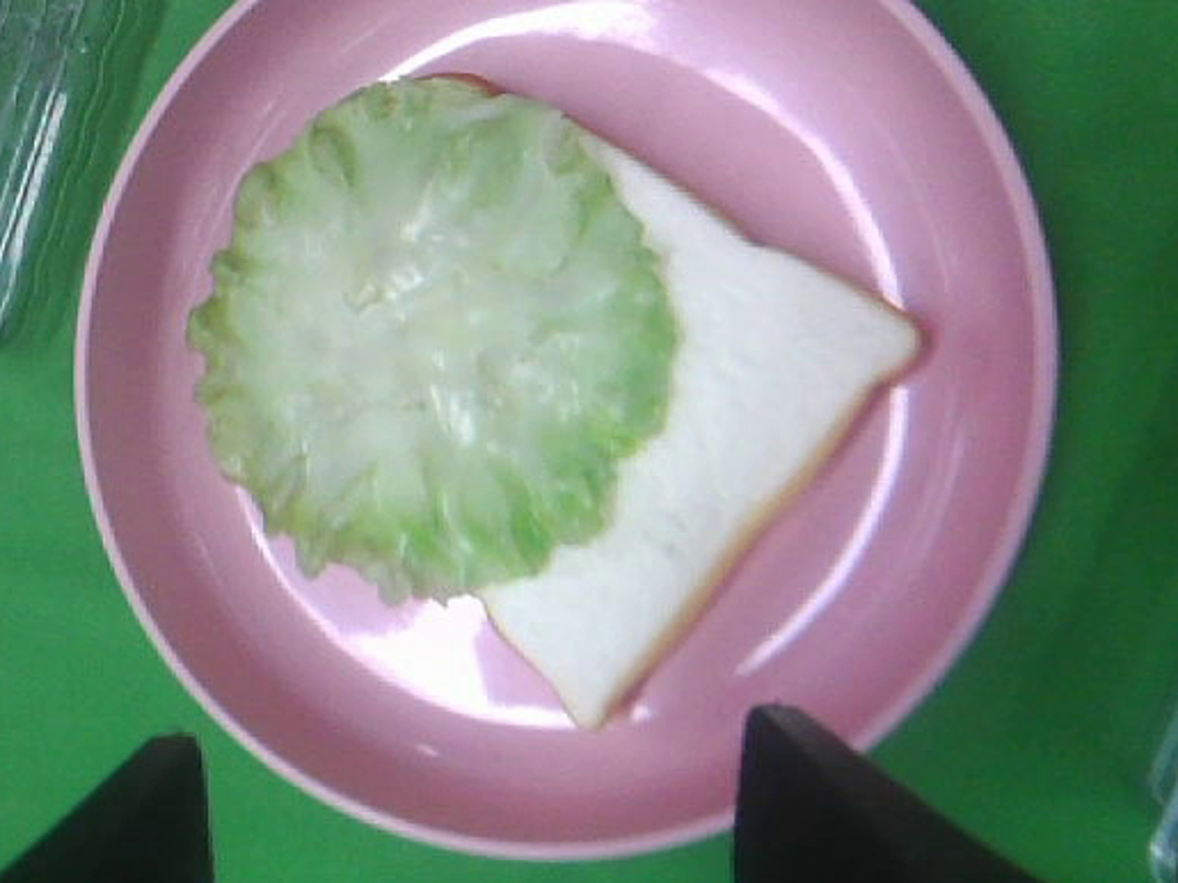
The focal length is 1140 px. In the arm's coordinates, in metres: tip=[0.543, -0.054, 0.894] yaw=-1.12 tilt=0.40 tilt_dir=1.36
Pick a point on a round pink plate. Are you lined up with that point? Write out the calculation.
Round pink plate: at (824, 120)
Where the gripper would land: (631, 586)
Offset right in the picture ≈ 0.034 m
Offset up in the picture ≈ 0.098 m
Picture right, in the arm's axes = (cos(yaw), sin(yaw)) = (cos(-1.12), sin(-1.12)) = (0.436, -0.900)
Picture up, in the arm's axes = (-sin(yaw), cos(yaw)) = (0.900, 0.436)
Move = offset right · picture right + offset up · picture up = 0.034 · (0.436, -0.900) + 0.098 · (0.900, 0.436) = (0.103, 0.012) m
Goal = tip + move = (0.543, -0.054) + (0.103, 0.012) = (0.646, -0.042) m
Distance to move = √(0.103² + 0.012²) = 0.104 m
Lined up (within 0.02 m)? 0.104 ≥ 0.02, so no
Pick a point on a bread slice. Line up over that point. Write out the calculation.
Bread slice: at (788, 348)
Where the gripper would land: (631, 586)
Offset right in the picture ≈ 0.029 m
Offset up in the picture ≈ 0.050 m
Picture right, in the arm's axes = (cos(yaw), sin(yaw)) = (cos(-1.12), sin(-1.12)) = (0.436, -0.900)
Picture up, in the arm's axes = (-sin(yaw), cos(yaw)) = (0.900, 0.436)
Move = offset right · picture right + offset up · picture up = 0.029 · (0.436, -0.900) + 0.050 · (0.900, 0.436) = (0.058, -0.004) m
Goal = tip + move = (0.543, -0.054) + (0.058, -0.004) = (0.601, -0.058) m
Distance to move = √(0.058² + (-0.004)²) = 0.058 m
Lined up already (within 0.02 m)? 0.058 ≥ 0.02, so no
